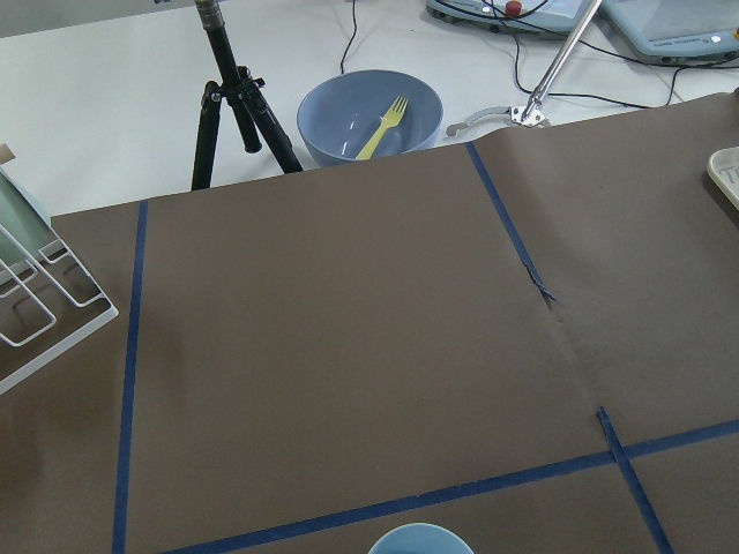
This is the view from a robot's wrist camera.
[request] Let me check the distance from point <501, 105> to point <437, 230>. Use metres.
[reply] 0.386 m
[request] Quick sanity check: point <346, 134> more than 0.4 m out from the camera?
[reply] yes
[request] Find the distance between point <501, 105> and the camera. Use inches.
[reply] 33.8 in
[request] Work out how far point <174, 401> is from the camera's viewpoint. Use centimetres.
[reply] 47.7 cm
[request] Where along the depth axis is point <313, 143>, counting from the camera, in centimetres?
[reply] 73.0 cm
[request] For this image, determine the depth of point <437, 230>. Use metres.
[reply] 0.577 m
